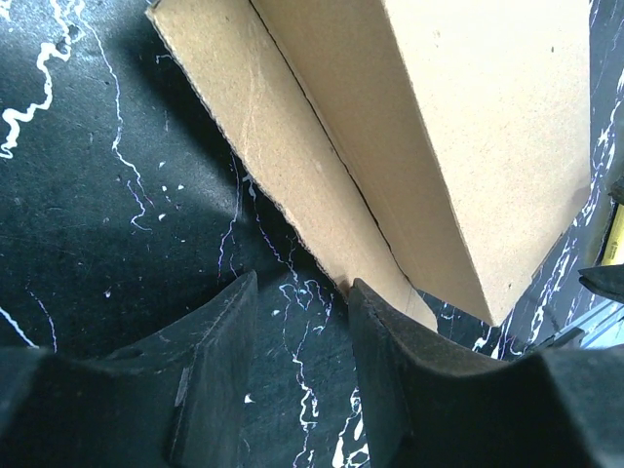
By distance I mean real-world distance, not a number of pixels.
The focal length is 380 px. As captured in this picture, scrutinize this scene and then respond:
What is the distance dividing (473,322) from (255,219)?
8.37 inches

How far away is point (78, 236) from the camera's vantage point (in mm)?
110

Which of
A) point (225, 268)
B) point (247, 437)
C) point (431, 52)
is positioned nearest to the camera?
point (431, 52)

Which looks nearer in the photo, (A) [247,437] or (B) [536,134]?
(B) [536,134]

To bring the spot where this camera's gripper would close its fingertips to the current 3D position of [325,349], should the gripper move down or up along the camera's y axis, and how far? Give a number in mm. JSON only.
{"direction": "down", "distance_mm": 38}

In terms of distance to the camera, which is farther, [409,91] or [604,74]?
[604,74]

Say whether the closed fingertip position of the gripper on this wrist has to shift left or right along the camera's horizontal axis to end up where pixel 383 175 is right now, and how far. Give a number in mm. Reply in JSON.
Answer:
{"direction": "right", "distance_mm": 30}

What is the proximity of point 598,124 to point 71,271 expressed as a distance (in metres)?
0.380

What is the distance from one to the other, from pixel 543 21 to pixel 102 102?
0.454 ft

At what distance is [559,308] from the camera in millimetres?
399

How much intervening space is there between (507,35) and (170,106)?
0.340ft

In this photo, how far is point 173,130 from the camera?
116mm

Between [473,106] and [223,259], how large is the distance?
0.320ft

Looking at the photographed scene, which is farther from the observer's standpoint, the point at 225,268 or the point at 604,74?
the point at 604,74

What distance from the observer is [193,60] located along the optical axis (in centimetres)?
10.3

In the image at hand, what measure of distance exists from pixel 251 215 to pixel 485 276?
9.6 centimetres

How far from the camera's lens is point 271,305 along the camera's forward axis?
162mm

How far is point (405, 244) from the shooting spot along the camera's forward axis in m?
0.169

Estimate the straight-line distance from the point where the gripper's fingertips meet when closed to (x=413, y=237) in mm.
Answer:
51

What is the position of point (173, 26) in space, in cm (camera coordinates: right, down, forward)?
(-3.4, -5.4, 9.8)

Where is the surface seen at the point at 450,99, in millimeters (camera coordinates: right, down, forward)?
(41, -39, 107)

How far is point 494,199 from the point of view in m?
0.140

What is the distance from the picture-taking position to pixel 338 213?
156mm

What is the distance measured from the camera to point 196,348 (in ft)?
0.254

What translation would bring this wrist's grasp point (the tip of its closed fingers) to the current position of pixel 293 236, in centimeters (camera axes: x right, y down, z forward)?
(-0.3, -1.9, 0.8)

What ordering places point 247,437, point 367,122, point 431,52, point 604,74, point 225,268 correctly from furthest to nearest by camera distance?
point 604,74 > point 247,437 > point 225,268 > point 367,122 > point 431,52

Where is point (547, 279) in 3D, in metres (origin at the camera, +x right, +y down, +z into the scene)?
(0.225, 0.040, 0.351)
